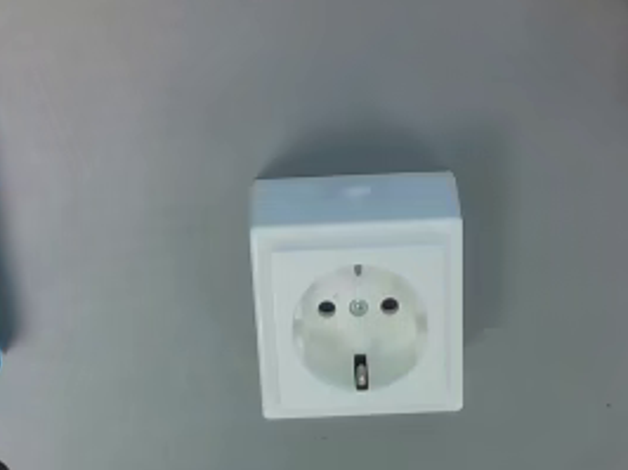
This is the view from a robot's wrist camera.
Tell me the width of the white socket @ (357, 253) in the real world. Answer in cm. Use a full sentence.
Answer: To grasp the white socket @ (357, 253), the gripper must open about 5.9 cm.
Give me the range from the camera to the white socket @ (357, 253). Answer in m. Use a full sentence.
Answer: Along the camera's viewing axis, the white socket @ (357, 253) is 0.407 m out.
